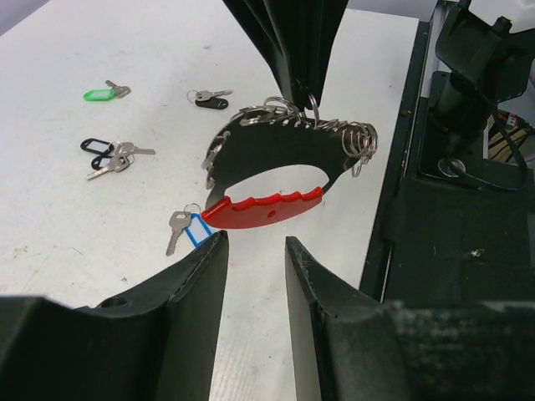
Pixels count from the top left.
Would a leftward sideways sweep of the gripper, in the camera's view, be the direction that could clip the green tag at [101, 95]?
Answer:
yes
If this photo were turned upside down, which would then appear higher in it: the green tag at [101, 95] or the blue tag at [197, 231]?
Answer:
the blue tag
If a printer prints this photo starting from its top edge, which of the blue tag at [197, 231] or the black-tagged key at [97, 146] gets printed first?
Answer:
the black-tagged key
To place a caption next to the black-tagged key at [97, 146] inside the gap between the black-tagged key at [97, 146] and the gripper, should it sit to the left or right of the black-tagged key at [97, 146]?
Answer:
right
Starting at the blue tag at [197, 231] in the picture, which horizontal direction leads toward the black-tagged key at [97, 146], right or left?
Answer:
left
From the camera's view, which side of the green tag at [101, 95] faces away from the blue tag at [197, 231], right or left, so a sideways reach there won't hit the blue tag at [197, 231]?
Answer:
left
